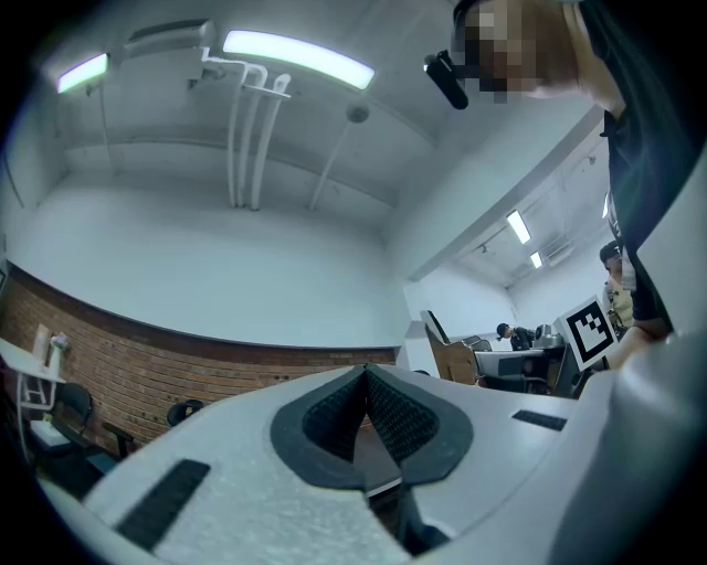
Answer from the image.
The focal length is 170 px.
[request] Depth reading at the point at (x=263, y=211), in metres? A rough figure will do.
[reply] roughly 1.6 m
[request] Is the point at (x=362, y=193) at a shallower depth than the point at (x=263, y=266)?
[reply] nope
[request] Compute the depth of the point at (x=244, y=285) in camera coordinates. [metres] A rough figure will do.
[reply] roughly 1.2 m
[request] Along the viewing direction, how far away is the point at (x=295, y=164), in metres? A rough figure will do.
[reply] roughly 1.5 m
